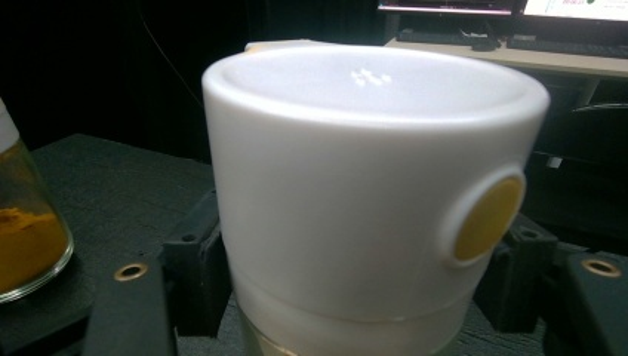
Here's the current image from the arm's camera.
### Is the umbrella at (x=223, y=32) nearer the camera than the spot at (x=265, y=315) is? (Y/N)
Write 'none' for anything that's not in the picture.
none

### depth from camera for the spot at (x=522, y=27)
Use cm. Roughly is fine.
about 140 centimetres

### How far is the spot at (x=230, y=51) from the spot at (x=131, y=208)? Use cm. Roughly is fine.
about 159 centimetres

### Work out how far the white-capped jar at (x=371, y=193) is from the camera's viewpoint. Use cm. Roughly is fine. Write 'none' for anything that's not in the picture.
about 5 centimetres

